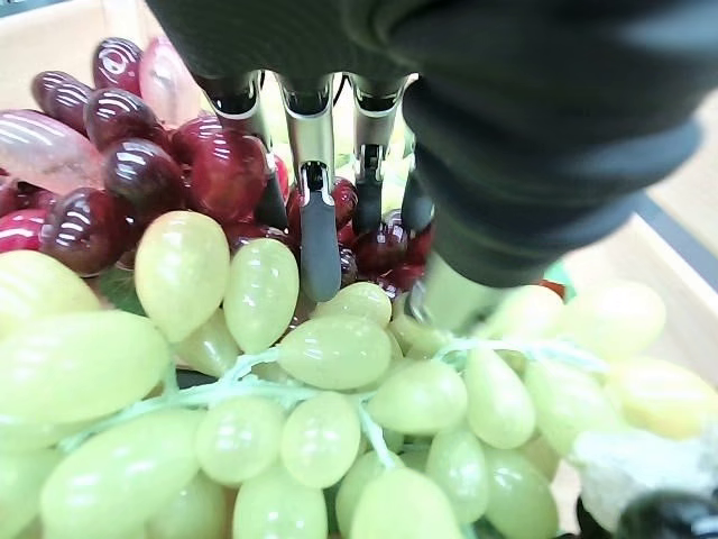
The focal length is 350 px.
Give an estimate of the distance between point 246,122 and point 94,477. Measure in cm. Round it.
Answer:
approx. 10 centimetres
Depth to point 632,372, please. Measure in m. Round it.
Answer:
approx. 0.11 metres
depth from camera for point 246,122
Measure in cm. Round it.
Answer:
approx. 11 centimetres
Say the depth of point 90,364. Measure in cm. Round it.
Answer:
approx. 8 centimetres
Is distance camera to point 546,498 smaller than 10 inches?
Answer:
yes
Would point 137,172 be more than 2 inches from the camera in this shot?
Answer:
yes
